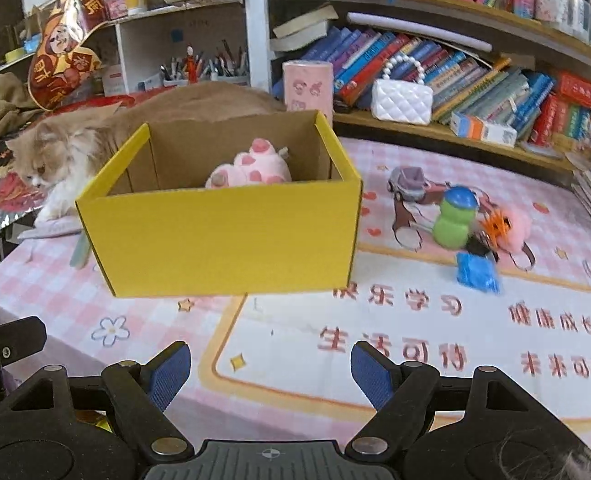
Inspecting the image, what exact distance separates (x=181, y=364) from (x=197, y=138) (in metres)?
0.373

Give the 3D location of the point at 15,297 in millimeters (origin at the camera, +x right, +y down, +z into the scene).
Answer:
(-331, 62, 301)

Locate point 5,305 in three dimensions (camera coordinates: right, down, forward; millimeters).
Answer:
(-340, 71, 289)

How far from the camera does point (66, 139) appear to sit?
1.370 feet

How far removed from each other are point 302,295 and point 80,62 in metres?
0.858

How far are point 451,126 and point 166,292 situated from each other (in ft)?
2.112

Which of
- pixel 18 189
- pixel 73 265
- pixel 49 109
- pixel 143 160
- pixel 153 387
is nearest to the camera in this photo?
pixel 153 387

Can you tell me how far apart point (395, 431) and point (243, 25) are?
103.4 centimetres

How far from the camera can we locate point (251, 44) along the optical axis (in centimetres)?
60.8

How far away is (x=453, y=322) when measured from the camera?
0.966ft

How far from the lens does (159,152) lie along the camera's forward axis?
0.432 metres

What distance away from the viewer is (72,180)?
1.393 feet

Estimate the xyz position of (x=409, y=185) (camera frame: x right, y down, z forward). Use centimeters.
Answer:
(15.8, -7.7, 45.0)

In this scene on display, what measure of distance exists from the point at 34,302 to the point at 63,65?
0.735m

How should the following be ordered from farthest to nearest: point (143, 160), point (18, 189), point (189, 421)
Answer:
point (18, 189), point (143, 160), point (189, 421)

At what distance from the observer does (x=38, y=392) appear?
0.205 ft

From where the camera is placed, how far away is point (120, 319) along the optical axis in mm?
288

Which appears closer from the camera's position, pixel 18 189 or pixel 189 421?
pixel 189 421

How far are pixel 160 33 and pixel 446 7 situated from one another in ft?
2.611

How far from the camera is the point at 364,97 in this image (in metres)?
0.692

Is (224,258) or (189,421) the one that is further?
(224,258)

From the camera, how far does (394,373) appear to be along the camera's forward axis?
96 millimetres
